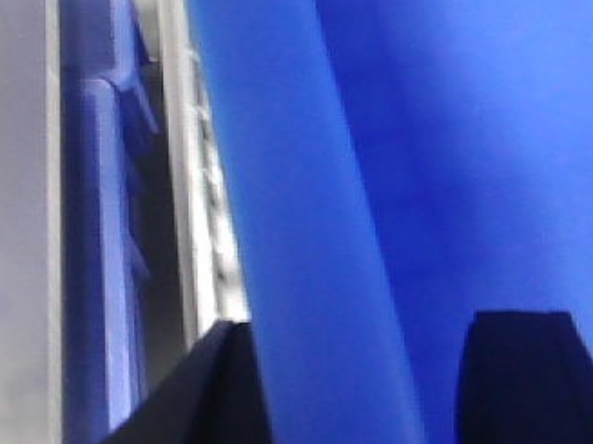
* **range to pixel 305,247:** 9.9 cm
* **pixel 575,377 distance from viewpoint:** 9.1 cm
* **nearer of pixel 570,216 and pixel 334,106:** pixel 334,106
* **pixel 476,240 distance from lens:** 25.5 cm
